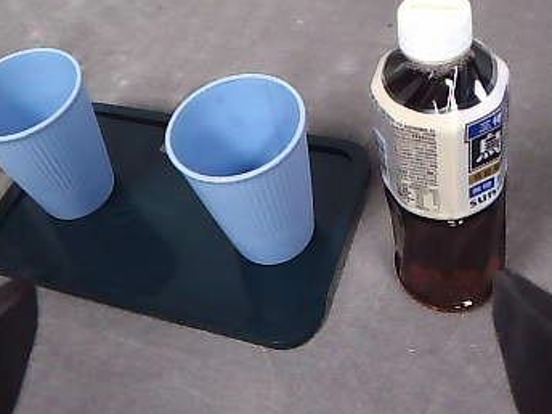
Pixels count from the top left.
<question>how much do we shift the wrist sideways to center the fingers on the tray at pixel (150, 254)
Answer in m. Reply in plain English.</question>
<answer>The TCP must translate sideways to align with the tray at pixel (150, 254), by 0.079 meters to the left.</answer>
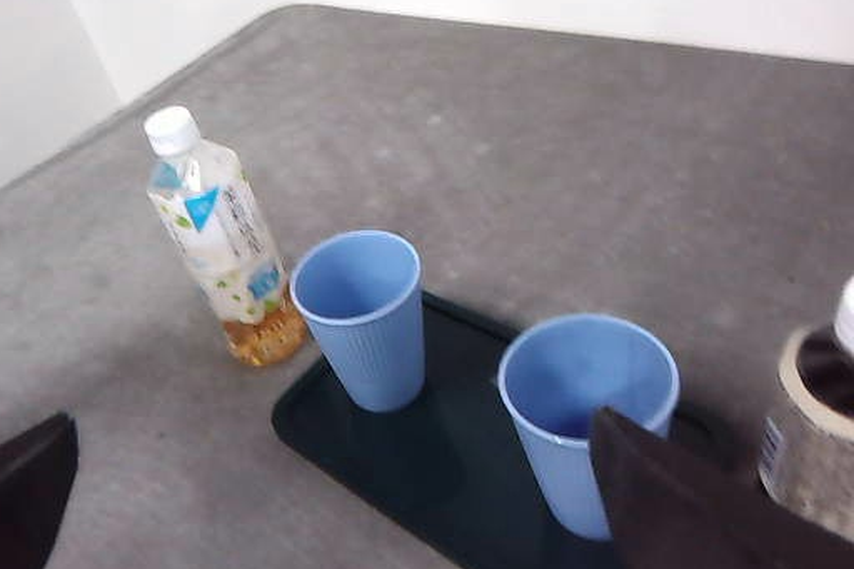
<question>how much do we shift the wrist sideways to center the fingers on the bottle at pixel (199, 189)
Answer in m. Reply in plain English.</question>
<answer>The TCP must translate sideways to align with the bottle at pixel (199, 189), by 0.086 meters to the left.</answer>
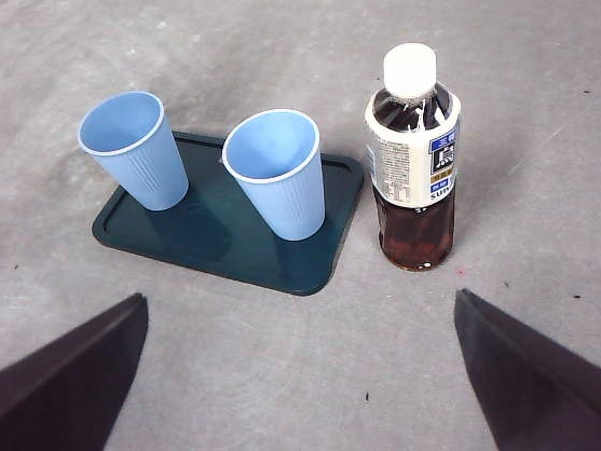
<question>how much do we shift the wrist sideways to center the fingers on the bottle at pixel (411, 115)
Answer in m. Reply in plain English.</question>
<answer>The TCP must translate sideways to align with the bottle at pixel (411, 115), by 0.067 meters to the right.</answer>
